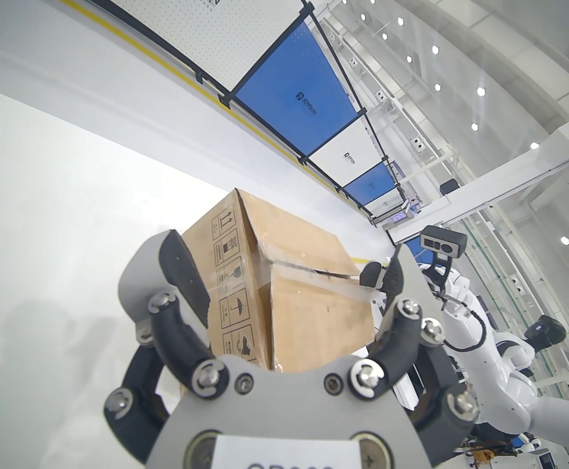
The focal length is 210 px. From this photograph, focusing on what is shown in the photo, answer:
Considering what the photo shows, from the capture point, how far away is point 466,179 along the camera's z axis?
5190mm

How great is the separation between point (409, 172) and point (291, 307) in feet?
21.022

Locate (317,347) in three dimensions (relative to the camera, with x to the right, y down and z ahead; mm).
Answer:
(34, 140, 260)

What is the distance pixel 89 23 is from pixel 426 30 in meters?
6.727

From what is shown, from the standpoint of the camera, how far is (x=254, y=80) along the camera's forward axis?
2108mm

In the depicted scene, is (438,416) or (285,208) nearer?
(438,416)

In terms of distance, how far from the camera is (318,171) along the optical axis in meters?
3.679

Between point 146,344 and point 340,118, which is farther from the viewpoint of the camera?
point 340,118

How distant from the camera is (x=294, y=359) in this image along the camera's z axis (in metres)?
0.223

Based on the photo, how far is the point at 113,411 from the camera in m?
0.060

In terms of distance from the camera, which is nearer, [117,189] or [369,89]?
[117,189]

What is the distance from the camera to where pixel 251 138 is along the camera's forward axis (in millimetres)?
2347

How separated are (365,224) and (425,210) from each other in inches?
74.29

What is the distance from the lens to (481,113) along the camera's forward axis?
476.6 centimetres

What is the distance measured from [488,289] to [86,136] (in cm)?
778.5

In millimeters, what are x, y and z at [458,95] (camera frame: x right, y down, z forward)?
(4176, -3467, 4952)

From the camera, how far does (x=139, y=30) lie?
150.6 centimetres
